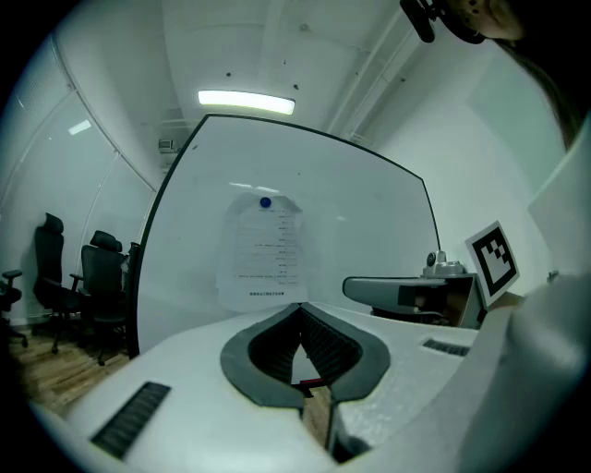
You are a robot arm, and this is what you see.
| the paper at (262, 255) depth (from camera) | 0.335 metres. |
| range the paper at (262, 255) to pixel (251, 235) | 0.059 metres. |
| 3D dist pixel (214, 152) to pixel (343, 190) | 0.449 metres. |
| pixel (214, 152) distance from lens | 0.379 metres. |
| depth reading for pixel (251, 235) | 0.342 metres. |
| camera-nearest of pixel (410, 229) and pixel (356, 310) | Pixel (356, 310). |
